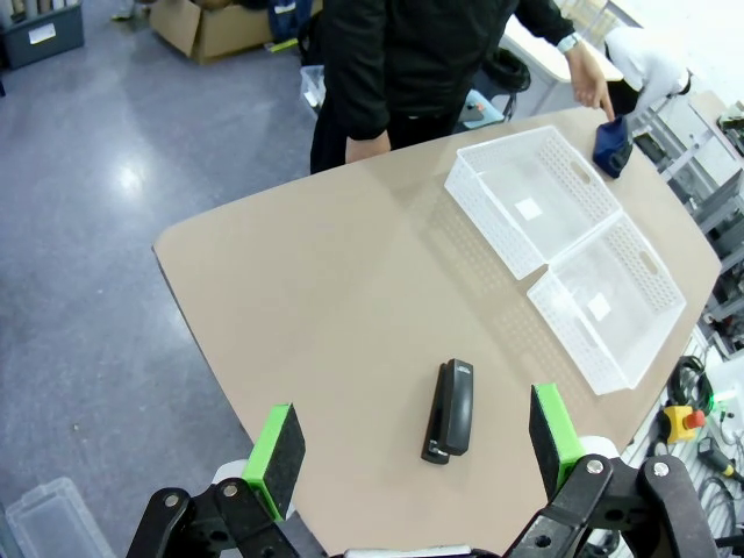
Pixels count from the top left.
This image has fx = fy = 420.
### Give the depth of the stapler relative to the camera.
43.5 cm

### Report the longest visible dimension of the stapler.
12.1 cm

